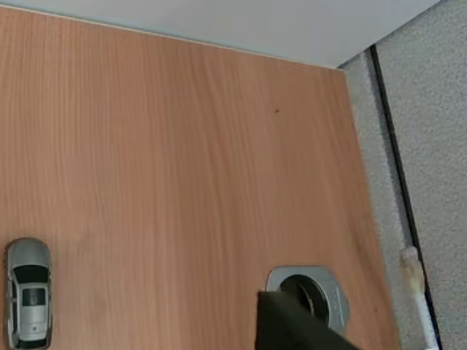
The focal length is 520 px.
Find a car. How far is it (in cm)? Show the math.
Location: (28, 256)
Edges: (7, 296), (51, 296)
Size in the image = 51 - 7 = 44 px
Physical size ≈ 2.5 cm
Depth = focal length · physical size / size in the image = 520 · 2.5 / 44 = 29.5 cm
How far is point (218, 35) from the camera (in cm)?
43.4
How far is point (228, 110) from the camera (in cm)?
43.9
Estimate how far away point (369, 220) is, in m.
0.476
